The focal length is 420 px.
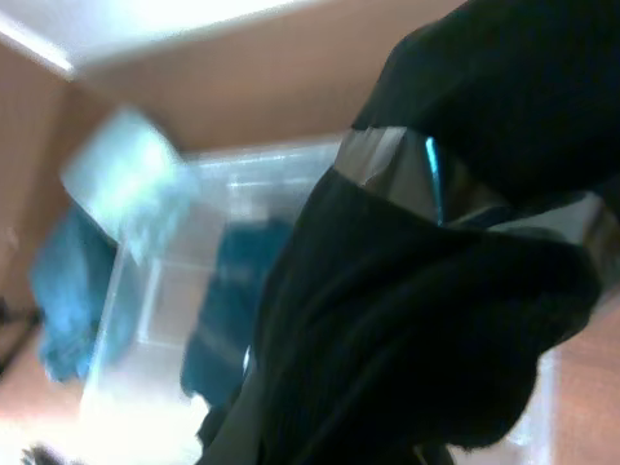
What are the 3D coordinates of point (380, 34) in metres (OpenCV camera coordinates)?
(0.084, -0.238, 0.504)

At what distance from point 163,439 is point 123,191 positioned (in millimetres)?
359

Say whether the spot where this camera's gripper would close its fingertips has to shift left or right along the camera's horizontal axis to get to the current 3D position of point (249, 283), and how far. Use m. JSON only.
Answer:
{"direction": "left", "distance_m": 0.052}

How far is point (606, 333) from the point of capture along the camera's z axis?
0.31 m

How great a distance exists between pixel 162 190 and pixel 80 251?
6.73 inches

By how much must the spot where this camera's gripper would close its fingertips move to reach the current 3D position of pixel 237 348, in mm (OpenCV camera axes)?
(-60, 69, 277)

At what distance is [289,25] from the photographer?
1.953ft

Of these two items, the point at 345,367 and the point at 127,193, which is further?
the point at 127,193

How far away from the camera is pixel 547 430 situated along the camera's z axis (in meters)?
0.32

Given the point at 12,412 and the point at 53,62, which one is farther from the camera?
the point at 53,62

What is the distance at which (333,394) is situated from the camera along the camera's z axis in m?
0.07

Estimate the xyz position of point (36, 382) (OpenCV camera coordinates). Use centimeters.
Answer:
(-47.2, 26.0, 69.6)

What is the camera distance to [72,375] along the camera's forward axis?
24.48 inches

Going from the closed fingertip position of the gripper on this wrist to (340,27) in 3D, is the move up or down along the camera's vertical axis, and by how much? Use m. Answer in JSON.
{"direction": "up", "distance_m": 0.299}

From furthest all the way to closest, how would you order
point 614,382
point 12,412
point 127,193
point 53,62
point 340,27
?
point 53,62
point 12,412
point 127,193
point 340,27
point 614,382

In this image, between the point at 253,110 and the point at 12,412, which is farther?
the point at 12,412

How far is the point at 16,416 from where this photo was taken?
2.310 ft

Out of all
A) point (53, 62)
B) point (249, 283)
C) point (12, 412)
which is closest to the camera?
point (249, 283)

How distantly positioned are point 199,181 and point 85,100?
635mm

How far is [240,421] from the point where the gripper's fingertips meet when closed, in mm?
30

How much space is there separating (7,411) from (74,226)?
0.38m

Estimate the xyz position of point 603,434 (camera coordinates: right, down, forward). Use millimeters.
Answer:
(204, 141, 300)

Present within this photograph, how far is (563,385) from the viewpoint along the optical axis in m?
0.32

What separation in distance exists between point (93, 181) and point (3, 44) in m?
0.50

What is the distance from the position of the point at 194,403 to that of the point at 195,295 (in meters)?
0.13

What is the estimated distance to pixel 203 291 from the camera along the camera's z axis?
543 millimetres

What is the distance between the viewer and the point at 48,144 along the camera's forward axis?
37.02 inches
